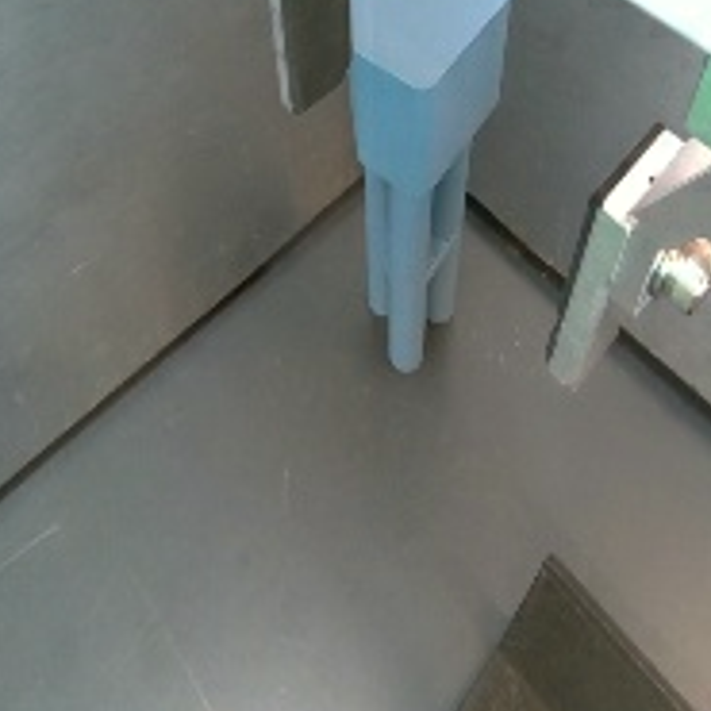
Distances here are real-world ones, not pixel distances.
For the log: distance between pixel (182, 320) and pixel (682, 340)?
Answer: 272 millimeters
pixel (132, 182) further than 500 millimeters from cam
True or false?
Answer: false
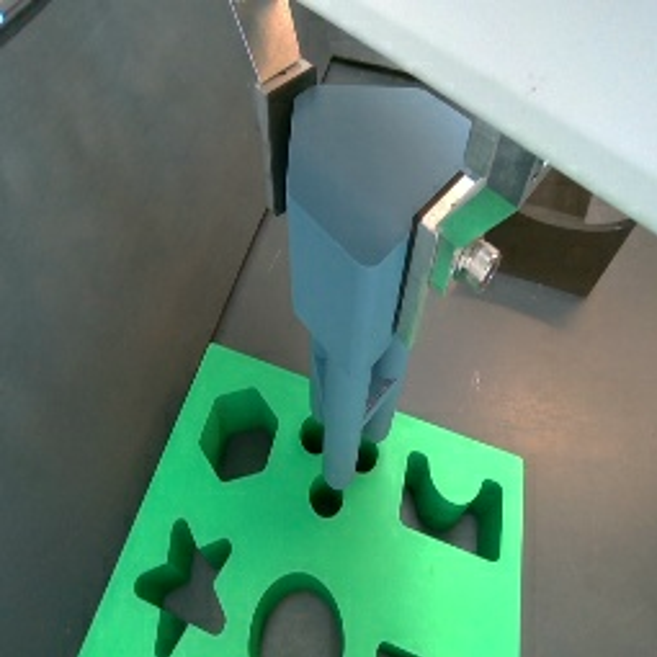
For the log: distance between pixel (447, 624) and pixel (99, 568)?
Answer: 228 millimeters
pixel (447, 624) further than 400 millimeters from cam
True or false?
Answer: false
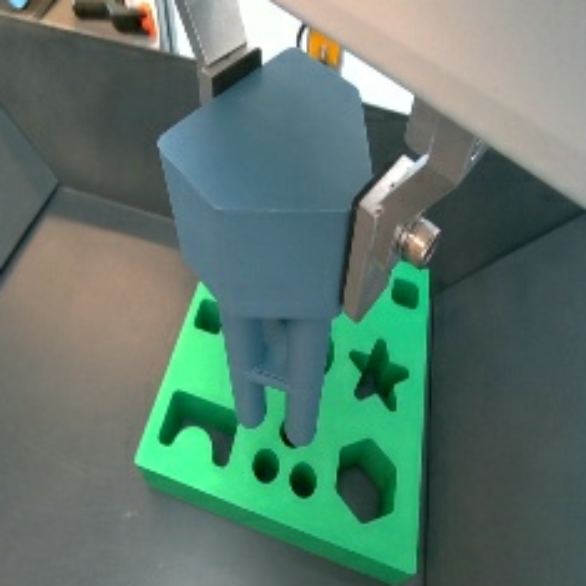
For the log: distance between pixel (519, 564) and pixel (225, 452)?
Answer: 246 millimeters
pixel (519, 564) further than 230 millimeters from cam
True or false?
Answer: true
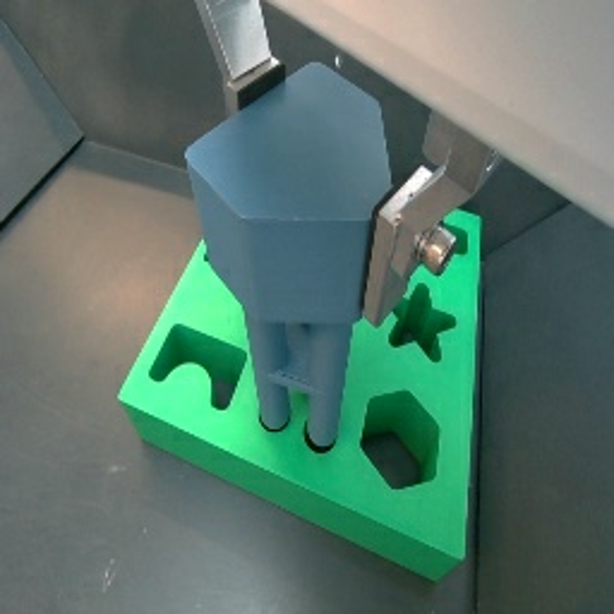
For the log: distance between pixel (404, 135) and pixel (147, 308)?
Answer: 278 millimeters
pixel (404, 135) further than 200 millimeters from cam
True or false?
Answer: true
